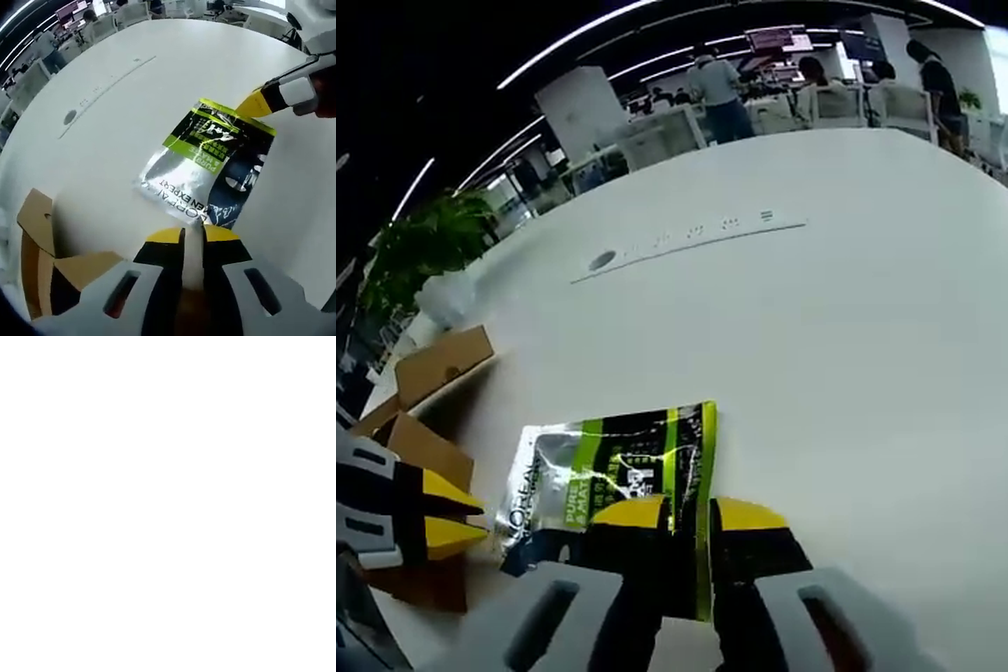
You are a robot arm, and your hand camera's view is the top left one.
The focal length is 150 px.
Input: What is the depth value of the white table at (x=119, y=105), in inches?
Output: About 9.1 inches
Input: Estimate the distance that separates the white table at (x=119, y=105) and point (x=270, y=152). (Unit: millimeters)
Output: About 243 millimeters
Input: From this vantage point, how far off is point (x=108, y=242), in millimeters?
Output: About 152 millimeters
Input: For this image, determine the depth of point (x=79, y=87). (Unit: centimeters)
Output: About 31.2 centimeters
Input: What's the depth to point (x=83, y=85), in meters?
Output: About 0.311 meters
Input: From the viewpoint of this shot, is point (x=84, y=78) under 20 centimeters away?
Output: No
